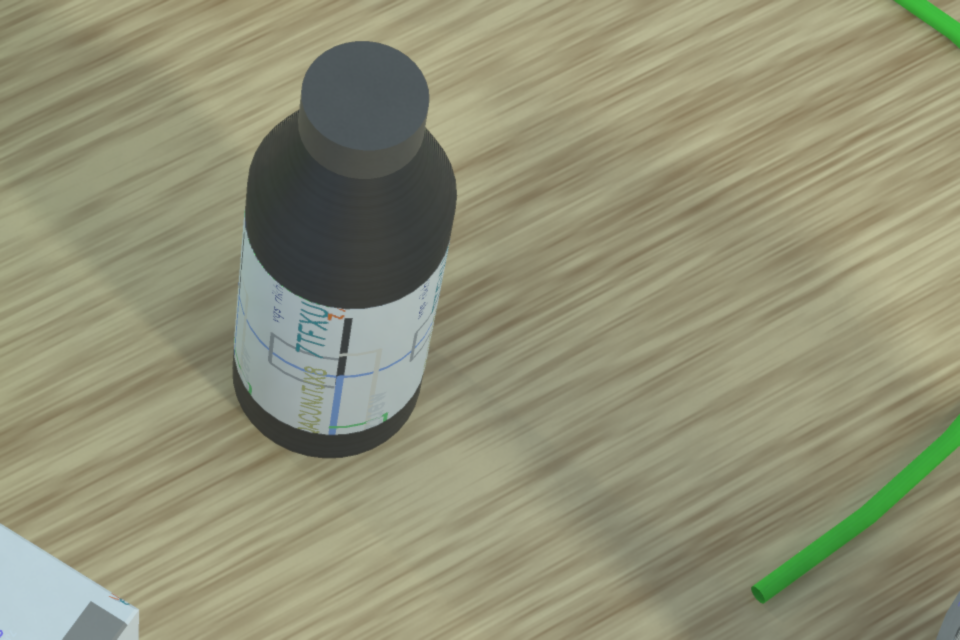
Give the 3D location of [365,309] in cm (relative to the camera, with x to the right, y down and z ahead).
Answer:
(-2.8, -0.3, 78.3)

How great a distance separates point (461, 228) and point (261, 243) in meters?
0.127

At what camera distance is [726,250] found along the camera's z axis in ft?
2.953

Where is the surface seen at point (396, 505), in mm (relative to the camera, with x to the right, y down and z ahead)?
(-22, 50, 852)

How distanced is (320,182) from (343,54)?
3.1 centimetres

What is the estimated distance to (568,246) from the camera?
2.937 feet

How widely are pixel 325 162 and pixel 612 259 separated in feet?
0.548

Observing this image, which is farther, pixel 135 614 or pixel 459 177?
pixel 459 177

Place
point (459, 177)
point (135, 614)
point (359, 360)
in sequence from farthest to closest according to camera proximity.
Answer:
point (459, 177) > point (359, 360) > point (135, 614)

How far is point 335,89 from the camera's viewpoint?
743mm

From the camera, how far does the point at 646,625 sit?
0.844 meters

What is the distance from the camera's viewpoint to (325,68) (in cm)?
74.5

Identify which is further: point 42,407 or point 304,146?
point 42,407

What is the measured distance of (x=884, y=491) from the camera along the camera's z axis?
0.863 m

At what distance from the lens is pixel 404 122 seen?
74.1cm

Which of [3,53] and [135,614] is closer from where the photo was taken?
[135,614]

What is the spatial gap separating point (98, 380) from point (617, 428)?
141 millimetres

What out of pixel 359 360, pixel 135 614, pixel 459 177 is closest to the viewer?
pixel 135 614

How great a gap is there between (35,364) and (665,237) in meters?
0.180

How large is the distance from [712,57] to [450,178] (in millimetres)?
172

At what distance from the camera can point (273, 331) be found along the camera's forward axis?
80.5 cm

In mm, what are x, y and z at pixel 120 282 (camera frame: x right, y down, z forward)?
(-99, -10, 875)

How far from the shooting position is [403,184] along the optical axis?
2.484 ft
